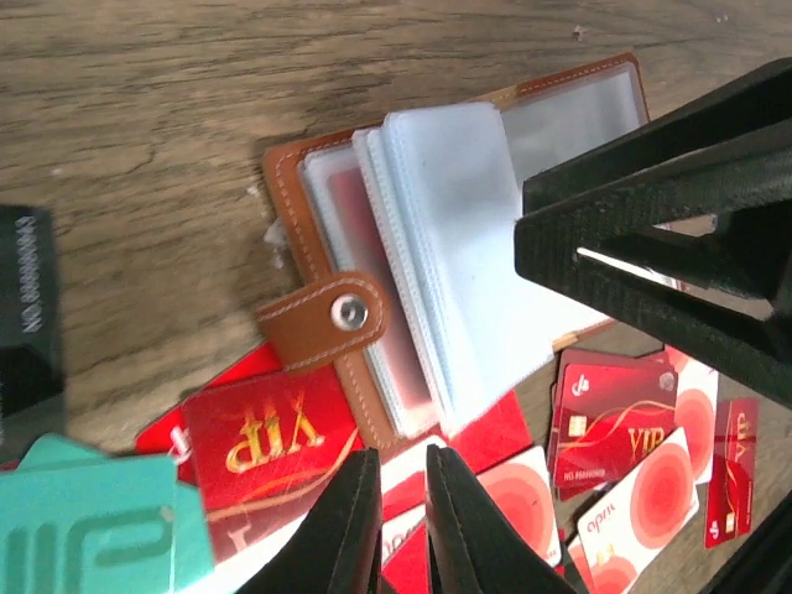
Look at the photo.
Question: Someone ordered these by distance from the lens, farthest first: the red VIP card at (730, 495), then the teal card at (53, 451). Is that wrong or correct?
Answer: correct

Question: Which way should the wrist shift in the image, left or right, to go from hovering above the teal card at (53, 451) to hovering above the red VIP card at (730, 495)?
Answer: right

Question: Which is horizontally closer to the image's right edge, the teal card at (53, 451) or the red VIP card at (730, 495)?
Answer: the red VIP card

